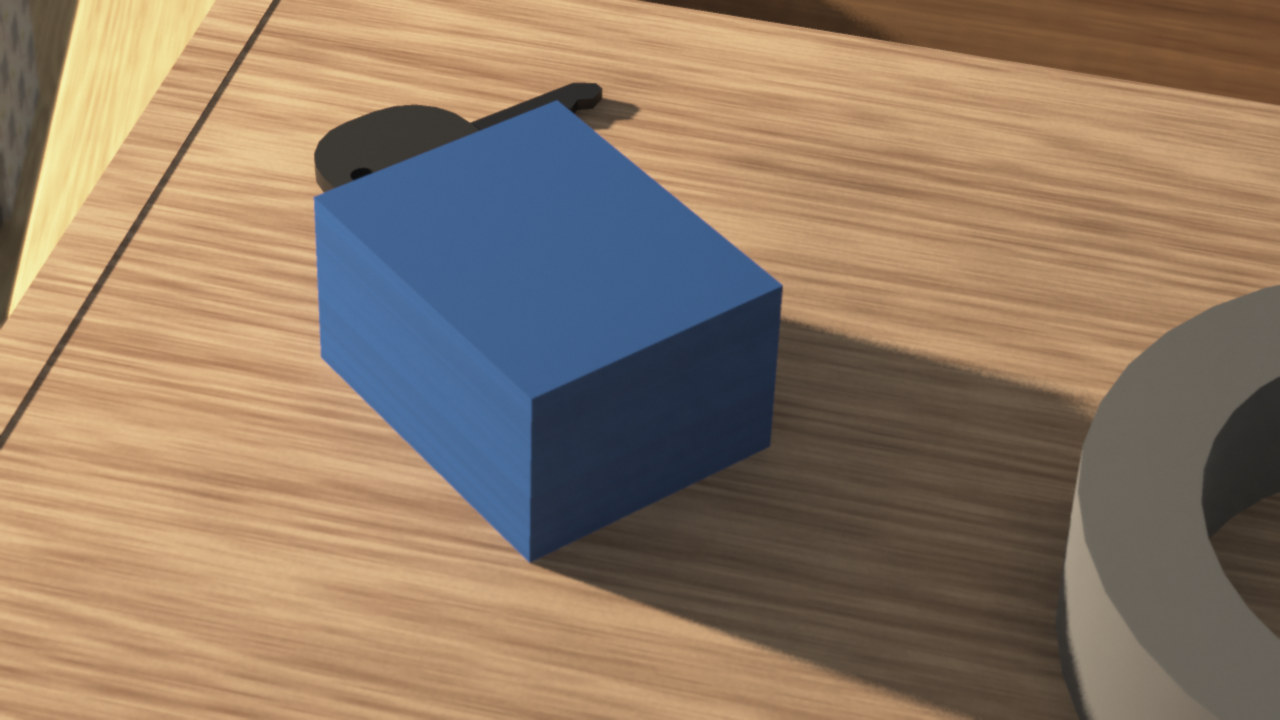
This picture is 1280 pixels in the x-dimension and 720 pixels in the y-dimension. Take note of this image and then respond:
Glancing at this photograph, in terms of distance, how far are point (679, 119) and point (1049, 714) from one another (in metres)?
0.140

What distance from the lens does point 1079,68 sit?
24.57 inches

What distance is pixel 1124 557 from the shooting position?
38.4 cm

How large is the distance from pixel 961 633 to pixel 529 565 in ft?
0.194

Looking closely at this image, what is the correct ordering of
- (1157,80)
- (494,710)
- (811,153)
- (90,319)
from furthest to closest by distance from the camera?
(1157,80) > (811,153) > (90,319) > (494,710)

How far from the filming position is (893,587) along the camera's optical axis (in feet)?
1.356

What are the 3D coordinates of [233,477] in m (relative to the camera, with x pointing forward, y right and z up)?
(0.426, -0.057, -0.016)

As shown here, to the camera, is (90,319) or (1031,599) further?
(90,319)

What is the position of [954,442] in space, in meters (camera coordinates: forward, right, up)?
(0.437, 0.045, -0.012)

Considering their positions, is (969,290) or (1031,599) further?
(969,290)

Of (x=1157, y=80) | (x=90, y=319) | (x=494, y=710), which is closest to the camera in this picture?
(x=494, y=710)

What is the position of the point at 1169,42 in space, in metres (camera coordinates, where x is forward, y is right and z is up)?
(0.615, 0.107, 0.064)

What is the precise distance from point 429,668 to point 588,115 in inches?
5.03

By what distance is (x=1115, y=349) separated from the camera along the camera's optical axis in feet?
1.490

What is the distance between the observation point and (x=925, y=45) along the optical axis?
2.065ft

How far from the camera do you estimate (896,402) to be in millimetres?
443

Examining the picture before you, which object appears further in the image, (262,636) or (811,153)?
(811,153)

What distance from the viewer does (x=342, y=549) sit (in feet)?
1.363

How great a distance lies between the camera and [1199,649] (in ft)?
1.221

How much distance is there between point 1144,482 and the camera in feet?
1.297

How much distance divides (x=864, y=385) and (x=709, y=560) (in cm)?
4.5

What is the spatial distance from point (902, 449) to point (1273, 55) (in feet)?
0.692

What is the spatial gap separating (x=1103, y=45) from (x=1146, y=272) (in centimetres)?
15.9
